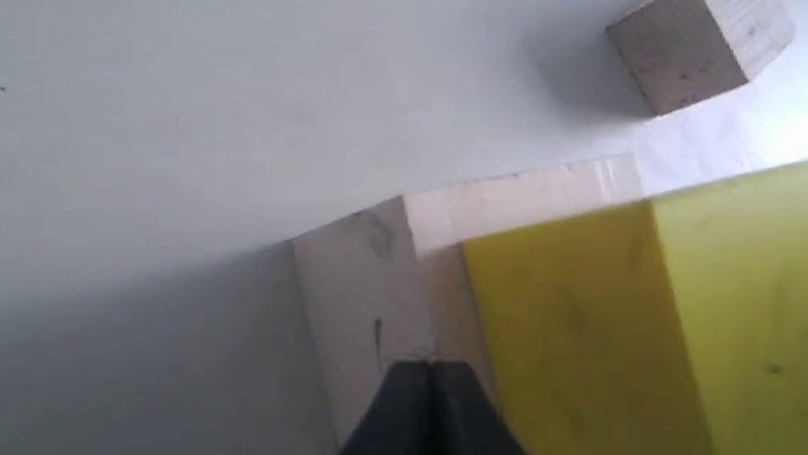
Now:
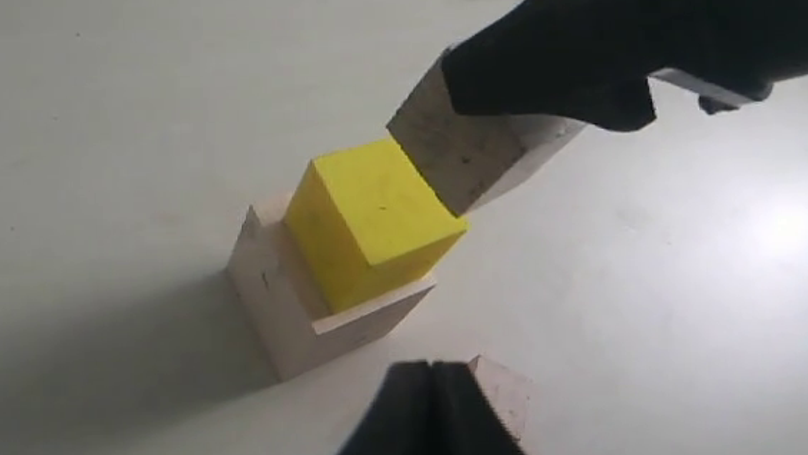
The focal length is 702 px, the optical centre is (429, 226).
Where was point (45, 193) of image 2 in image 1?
[64, 22]
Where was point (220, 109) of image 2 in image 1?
out of view
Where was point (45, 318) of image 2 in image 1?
[51, 293]
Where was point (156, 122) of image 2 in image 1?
out of view
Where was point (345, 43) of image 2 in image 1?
out of view
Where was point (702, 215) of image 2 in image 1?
out of view
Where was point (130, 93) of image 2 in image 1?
out of view
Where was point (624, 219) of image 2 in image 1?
out of view
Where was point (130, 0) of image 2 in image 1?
out of view
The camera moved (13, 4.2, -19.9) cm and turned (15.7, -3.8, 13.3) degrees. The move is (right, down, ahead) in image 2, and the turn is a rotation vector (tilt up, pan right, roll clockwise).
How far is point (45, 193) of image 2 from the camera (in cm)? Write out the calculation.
In image 1: (64, 22)
Lens distortion: small
Corrected for the turn = (64, 22) rotated by (-15.7, 3.8, -13.3) degrees = (116, 300)
Shift in y = 300 − 193 = 107 px
Pixels from centre = 300 − 226 = 74 px
Depth = (focal length × move down − pixels from centre × move ahead) / shift = (702 × 4.2 − 74 × (-19.9)) / 107 = (2948.4 − (-1472.6)) / 107 = 4421 / 107 = 41.3 cm
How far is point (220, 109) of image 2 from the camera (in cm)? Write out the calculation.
In image 1: out of view, so can't triangulate
Estimated depth ≈ 49.4 cm
